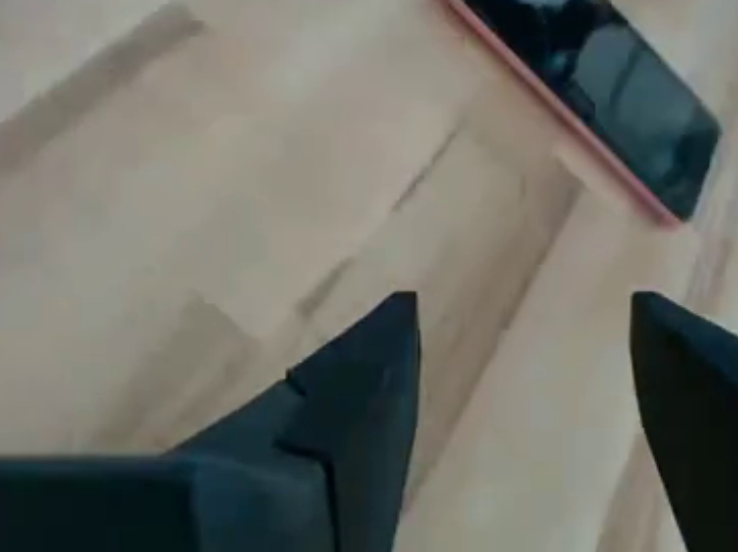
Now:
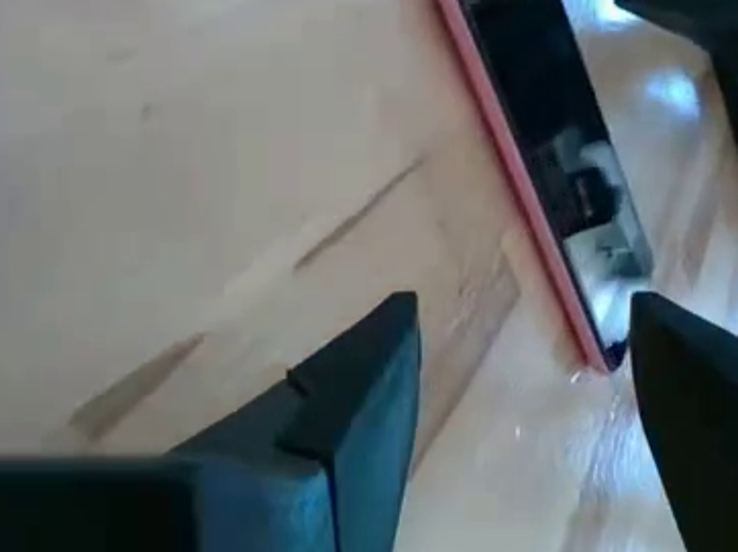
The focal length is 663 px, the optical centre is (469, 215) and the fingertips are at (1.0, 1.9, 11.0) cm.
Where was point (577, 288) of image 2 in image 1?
[635, 172]
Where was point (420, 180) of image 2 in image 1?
[469, 131]
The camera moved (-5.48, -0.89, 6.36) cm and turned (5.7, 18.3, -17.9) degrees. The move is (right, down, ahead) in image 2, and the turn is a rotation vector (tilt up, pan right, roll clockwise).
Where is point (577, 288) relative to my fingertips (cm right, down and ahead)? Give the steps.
Match in image 1: (635, 172)
Lens distortion: small
Without the rotation = (635, 172) rotated by (-5.7, -18.3, 17.9) degrees = (418, 257)
Disparity in x = 418 - 577 = -159 px
Pixels from centre = 418 - 469 = -51 px
Depth = (focal length · move right - pixels from centre · move ahead) / disparity = (663 · (-5.48) - (-51) · 6.36) / (-159) = (-3633.24 - (-324.36)) / (-159) = -3308.88 / (-159) = 20.8 cm
Right of the camera = (x - centre x) · depth / focal length = (577 - 469) · 20.8 / 663 = 3.4 cm
Down from the camera = (y - centre y) · depth / focal length = (288 - 215) · 20.8 / 663 = 2.3 cm
Offset = (right, down, depth) - fingertips = (3.4, 2.3, 20.8) - (1.0, 1.9, 11.0) = (2.4, 0.4, 9.8) cm
Would closing now pinch that exact spot? no
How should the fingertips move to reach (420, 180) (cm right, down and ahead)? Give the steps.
Match in image 1: (469, 131)
Lens distortion: small
Without the rotation = (469, 131) rotated by (-5.7, -18.3, 17.9) degrees = (271, 165)
Disparity in x = 271 - 420 = -149 px
Pixels from centre = 271 - 469 = -198 px
Depth = (focal length · move right - pixels from centre · move ahead) / disparity = (663 · (-5.48) - (-198) · 6.36) / (-149) = (-3633.24 - (-1259.28)) / (-149) = -2373.96 / (-149) = 15.9 cm
Right of the camera = (x - centre x) · depth / focal length = (420 - 469) · 15.9 / 663 = -1.2 cm
Down from the camera = (y - centre y) · depth / focal length = (180 - 215) · 15.9 / 663 = -0.8 cm
Offset = (right, down, depth) - fingertips = (-1.2, -0.8, 15.9) - (1.0, 1.9, 11.0) = (-2.2, -2.7, 4.9) cm
Would closing now pinch that exact spot? no
